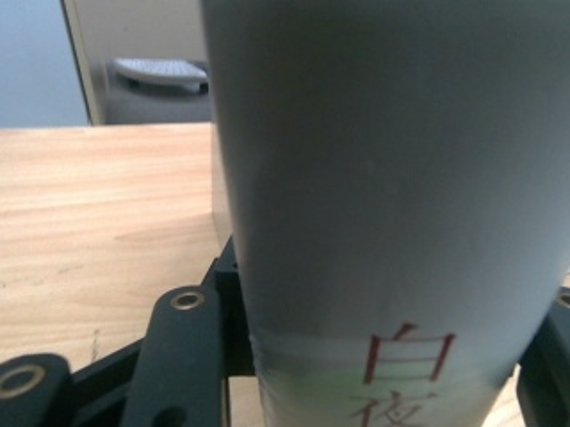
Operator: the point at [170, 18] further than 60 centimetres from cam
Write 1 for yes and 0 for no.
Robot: 1
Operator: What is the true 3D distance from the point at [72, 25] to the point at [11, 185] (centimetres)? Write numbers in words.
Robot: One hundred fifteen centimetres
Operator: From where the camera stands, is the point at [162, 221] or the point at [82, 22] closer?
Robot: The point at [162, 221]
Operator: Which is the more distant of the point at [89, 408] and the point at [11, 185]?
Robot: The point at [11, 185]
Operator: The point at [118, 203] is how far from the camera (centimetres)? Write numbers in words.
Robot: Thirty-two centimetres
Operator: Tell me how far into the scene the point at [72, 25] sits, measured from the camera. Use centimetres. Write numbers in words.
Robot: One hundred twenty-three centimetres
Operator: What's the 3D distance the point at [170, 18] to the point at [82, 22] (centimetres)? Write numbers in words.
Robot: Twenty-six centimetres
